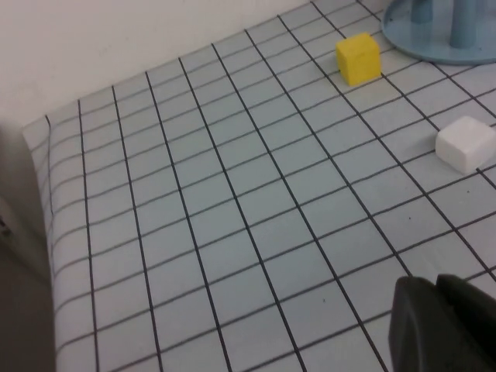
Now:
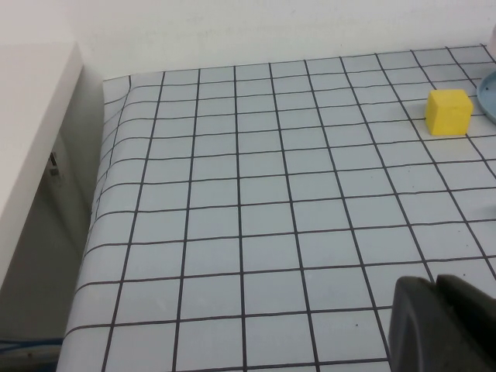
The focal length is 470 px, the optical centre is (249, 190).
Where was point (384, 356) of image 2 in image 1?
[356, 322]
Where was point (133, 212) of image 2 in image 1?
[87, 258]
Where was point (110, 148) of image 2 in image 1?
[48, 198]
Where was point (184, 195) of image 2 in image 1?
[132, 224]
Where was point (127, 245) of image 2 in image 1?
[90, 293]
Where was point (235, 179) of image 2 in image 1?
[177, 191]
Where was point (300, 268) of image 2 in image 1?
[259, 262]
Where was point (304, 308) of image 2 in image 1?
[272, 300]
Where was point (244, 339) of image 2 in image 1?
[225, 350]
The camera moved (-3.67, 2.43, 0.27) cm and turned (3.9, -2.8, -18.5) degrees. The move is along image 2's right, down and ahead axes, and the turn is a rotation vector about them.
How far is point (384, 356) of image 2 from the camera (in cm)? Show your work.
In image 1: (356, 322)
Lens distortion: small
With the camera's turn undone = (356, 322) rotated by (-3.9, 2.8, 18.5) degrees = (328, 390)
Shift in x = 328 - 384 = -56 px
Pixels from centre = 328 - 249 = 79 px
Depth = (focal length * move right - pixels from centre * move ahead) / shift = (470 * (-3.67) - 79 * 0.27) / (-56) = (-1724.9 - 21.33) / (-56) = -1746.23 / (-56) = 31.2 cm
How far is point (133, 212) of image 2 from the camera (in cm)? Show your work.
In image 1: (87, 258)
Lens distortion: small
With the camera's turn undone = (87, 258) rotated by (-3.9, 2.8, 18.5) degrees = (93, 238)
Shift in x = 93 - 133 = -40 px
Pixels from centre = 93 - 249 = -156 px
Depth = (focal length * move right - pixels from centre * move ahead) / shift = (470 * (-3.67) - (-156) * 0.27) / (-40) = (-1724.9 - (-42.12)) / (-40) = -1682.78 / (-40) = 42.1 cm
